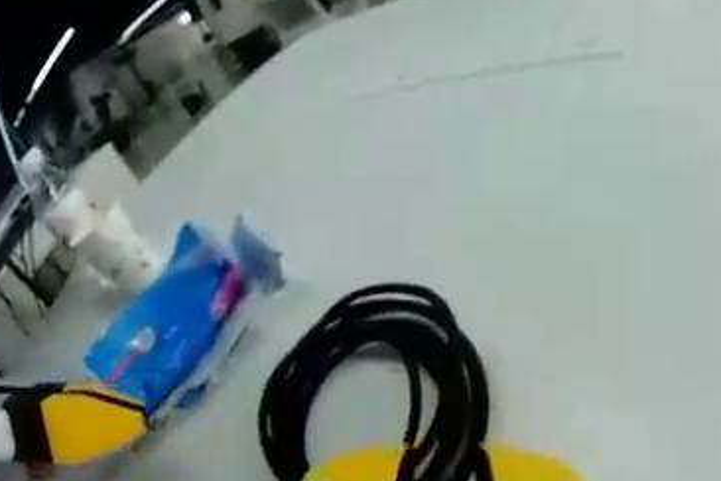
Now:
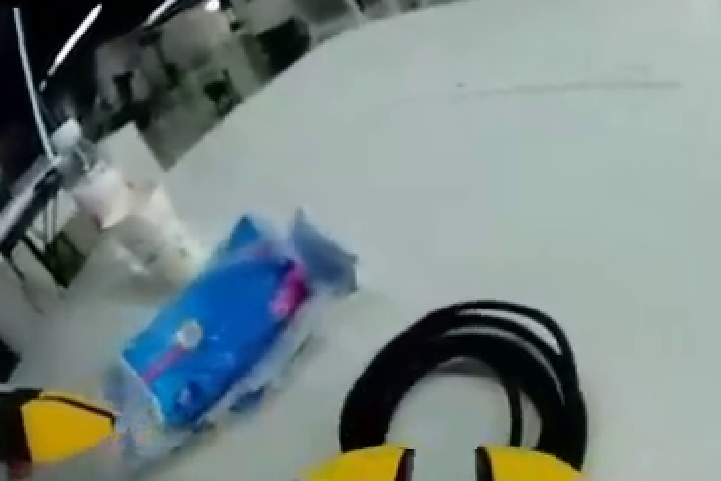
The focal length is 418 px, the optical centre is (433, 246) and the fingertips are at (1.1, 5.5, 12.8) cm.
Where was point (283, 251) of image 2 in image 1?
[222, 253]
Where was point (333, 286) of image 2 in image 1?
[262, 283]
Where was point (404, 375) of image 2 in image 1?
[324, 362]
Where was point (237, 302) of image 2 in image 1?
[183, 305]
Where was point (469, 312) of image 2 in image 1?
[369, 297]
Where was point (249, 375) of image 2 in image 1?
[194, 372]
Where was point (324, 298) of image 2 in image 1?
[255, 295]
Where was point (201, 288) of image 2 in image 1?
[152, 296]
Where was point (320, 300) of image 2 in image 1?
[252, 297]
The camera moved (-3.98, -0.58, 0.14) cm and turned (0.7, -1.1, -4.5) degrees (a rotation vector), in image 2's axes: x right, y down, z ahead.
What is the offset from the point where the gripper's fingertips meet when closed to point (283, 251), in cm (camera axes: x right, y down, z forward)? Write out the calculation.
Same point in image 1: (222, 253)
Lens distortion: too large to triangulate
Estimated depth ≈ 25.1 cm
Right of the camera ≈ -9.4 cm
Down from the camera ≈ 0.3 cm
From the fingertips = (right, down, depth) - fingertips = (-9.4, 0.3, 25.1) - (1.1, 5.5, 12.8) = (-10.5, -5.2, 12.3) cm
Would the fingertips close on that exact spot? no
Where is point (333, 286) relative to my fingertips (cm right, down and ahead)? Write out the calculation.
Same point in image 1: (262, 283)
Lens distortion: too large to triangulate
Estimated depth ≈ 23.1 cm
Right of the camera = (x - centre x) * depth / focal length = (333 - 433) * 23.1 / 418 = -5.5 cm
Down from the camera = (y - centre y) * depth / focal length = (286 - 246) * 23.1 / 418 = 2.2 cm
From the fingertips = (right, down, depth) - fingertips = (-5.5, 2.2, 23.1) - (1.1, 5.5, 12.8) = (-6.6, -3.3, 10.3) cm
Would the fingertips close on that exact spot? no
